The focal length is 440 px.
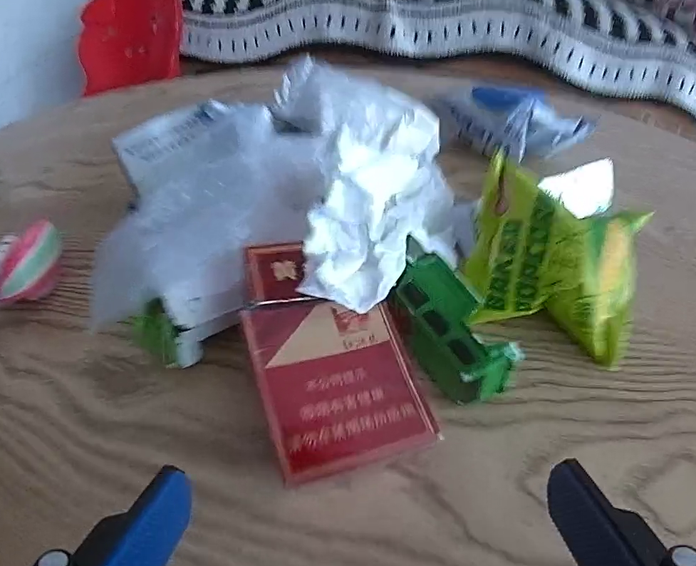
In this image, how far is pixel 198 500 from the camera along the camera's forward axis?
147 millimetres

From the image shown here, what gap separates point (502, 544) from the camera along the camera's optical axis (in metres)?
0.129

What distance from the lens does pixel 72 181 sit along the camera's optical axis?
32.2cm

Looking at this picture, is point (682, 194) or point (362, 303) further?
point (682, 194)

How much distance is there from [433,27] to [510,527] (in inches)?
37.01

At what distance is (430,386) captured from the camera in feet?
0.581

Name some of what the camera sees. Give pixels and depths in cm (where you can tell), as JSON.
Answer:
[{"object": "yellow-green popcorn bag", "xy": [553, 266], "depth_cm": 16.6}, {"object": "green carton", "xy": [450, 329], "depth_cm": 15.9}, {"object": "clear plastic bag", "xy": [204, 217]}, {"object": "red chair", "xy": [130, 31], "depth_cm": 87.1}, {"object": "white cabinet", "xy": [12, 22]}, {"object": "blue-white wrapper", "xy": [511, 117], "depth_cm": 25.9}]

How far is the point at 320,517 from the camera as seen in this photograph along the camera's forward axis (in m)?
0.142

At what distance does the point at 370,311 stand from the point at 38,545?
0.180 meters

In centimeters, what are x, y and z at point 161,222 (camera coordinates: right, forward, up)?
(-8.0, 17.6, 2.8)

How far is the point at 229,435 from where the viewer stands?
166 mm

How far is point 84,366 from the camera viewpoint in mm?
193

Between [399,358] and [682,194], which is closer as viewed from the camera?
[399,358]

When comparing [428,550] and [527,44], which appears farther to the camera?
[527,44]

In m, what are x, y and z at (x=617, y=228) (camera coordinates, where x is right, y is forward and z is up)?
(0.112, 0.159, 0.027)

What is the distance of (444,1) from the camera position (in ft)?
2.555

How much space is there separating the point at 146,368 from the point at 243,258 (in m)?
0.076

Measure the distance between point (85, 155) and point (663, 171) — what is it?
0.518m
